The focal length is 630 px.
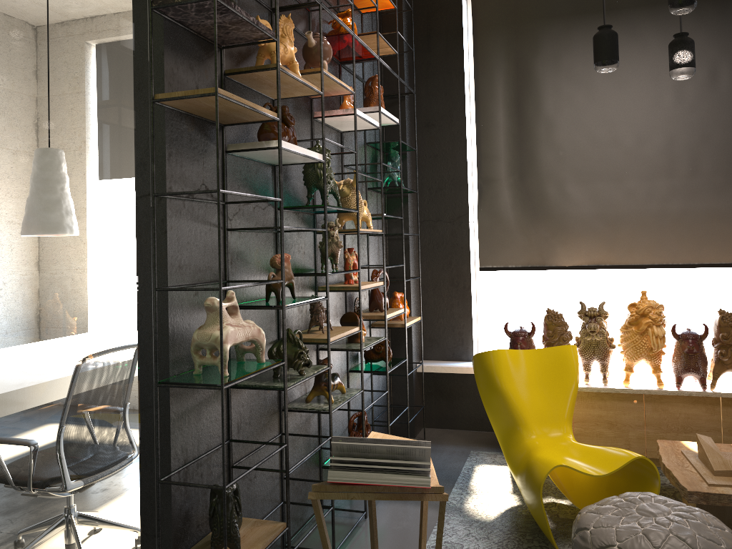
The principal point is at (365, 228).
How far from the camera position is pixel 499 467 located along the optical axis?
4278 mm

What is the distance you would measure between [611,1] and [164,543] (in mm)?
4712

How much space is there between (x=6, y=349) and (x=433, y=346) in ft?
12.9

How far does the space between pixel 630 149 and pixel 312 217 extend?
268 centimetres

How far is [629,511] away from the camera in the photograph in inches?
106

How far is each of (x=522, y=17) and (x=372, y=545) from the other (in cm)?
403

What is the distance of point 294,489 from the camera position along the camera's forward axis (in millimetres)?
3281

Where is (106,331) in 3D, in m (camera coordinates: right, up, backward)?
(-0.86, -0.34, -2.10)

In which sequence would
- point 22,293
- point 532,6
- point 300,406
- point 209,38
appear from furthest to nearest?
1. point 532,6
2. point 300,406
3. point 209,38
4. point 22,293

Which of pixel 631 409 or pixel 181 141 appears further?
pixel 631 409

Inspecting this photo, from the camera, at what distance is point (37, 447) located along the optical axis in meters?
1.82

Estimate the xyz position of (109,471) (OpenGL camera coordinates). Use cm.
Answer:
(-85, -80, -209)

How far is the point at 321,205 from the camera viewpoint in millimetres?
3133

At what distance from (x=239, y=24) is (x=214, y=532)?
191 cm

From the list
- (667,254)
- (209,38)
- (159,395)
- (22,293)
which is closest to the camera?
(22,293)

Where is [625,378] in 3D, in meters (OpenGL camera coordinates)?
(1.75, -1.01, -4.28)

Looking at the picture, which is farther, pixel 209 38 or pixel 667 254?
pixel 667 254

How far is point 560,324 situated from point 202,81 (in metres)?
2.94

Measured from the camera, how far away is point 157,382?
7.31ft

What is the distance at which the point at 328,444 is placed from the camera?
3.75 meters

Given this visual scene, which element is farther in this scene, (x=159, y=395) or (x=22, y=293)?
(x=159, y=395)

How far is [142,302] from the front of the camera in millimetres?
2281

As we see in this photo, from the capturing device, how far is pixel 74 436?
1.95 metres
